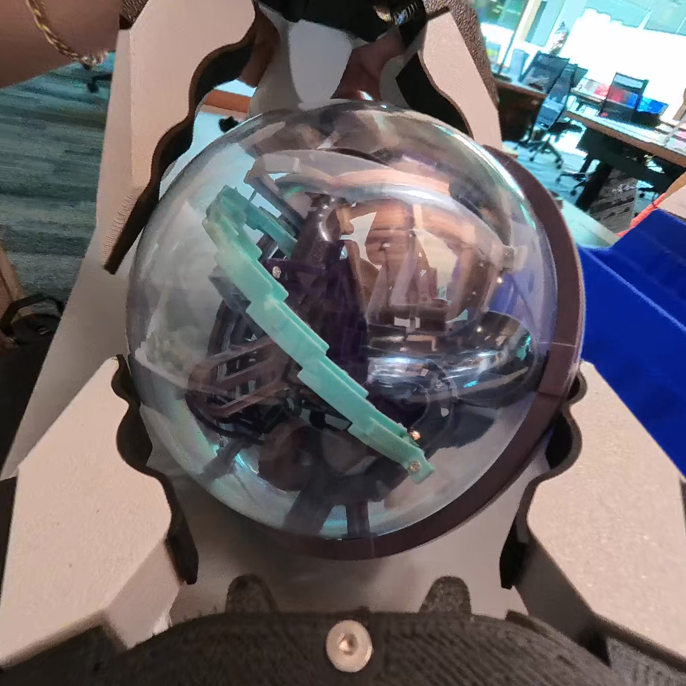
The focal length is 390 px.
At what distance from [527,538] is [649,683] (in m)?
0.022

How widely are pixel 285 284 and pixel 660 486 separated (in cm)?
9.1

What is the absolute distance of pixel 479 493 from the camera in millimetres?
100

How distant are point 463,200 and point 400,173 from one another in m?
0.018

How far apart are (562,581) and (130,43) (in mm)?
162

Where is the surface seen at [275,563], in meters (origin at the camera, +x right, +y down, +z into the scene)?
(-0.028, 0.093, 0.159)

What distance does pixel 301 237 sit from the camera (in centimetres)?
10.1

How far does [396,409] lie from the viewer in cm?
9.6

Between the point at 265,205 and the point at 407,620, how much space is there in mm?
95

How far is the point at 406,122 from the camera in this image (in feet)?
0.376

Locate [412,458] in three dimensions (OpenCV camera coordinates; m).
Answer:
(0.018, 0.029, 0.096)

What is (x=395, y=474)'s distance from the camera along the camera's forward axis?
0.098 meters

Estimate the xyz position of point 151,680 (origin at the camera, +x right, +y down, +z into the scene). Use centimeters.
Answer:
(-2.2, 4.0, 4.4)

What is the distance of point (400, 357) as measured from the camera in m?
0.097

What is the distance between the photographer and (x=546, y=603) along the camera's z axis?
0.061 metres

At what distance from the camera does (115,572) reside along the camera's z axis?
59mm

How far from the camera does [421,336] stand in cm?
9.8
